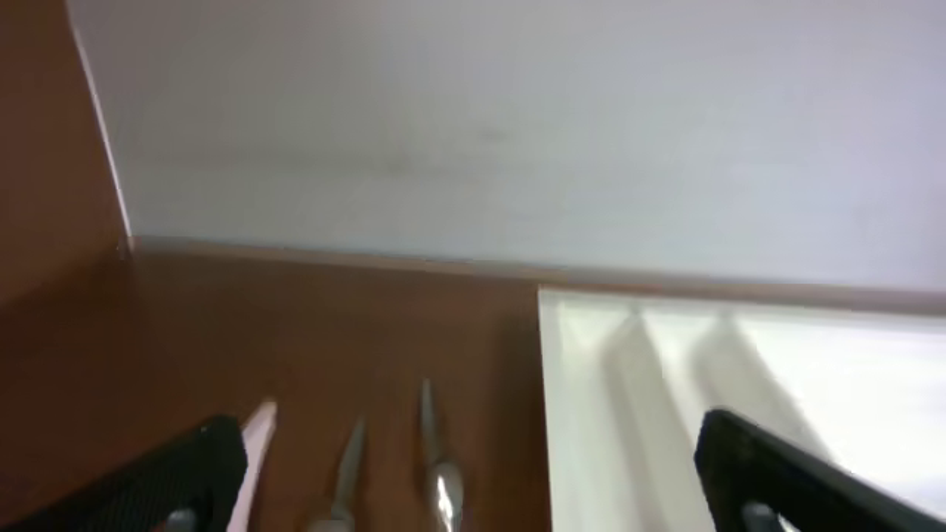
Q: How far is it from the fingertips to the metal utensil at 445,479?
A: 25.5 cm
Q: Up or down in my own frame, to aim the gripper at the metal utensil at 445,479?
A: down
